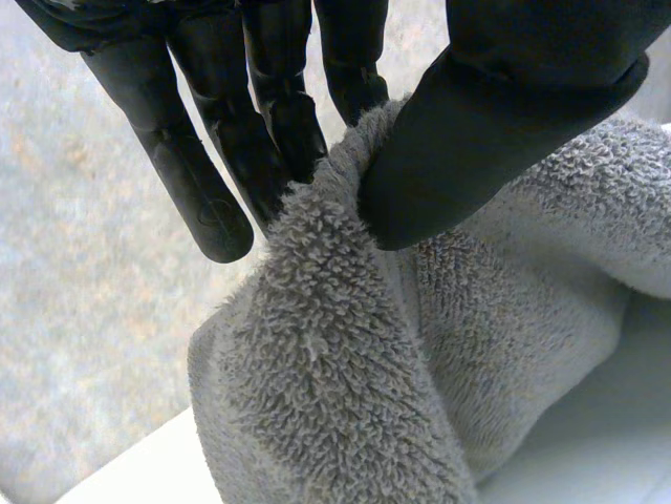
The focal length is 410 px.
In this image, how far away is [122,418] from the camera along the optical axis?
2.022 feet

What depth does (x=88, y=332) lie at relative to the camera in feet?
1.949

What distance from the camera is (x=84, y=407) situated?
23.47 inches

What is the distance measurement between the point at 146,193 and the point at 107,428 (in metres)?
0.356

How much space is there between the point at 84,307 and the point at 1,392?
0.489ft

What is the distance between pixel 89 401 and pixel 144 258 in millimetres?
222

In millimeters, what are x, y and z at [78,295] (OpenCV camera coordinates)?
(-371, 58, 587)

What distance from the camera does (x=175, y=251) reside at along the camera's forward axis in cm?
63.4

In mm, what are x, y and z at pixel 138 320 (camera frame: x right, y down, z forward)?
(-299, 99, 620)

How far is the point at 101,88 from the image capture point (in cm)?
58.5

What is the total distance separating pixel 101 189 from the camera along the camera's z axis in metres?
0.592

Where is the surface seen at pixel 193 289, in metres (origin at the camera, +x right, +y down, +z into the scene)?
(-0.225, 0.053, 0.647)

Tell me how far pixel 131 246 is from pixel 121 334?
0.435 feet

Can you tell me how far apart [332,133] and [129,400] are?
1.780ft

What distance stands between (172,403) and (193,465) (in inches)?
6.49

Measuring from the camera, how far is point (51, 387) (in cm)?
57.9

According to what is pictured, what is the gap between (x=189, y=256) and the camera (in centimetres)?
64.3

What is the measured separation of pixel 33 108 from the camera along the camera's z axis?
55.5 centimetres
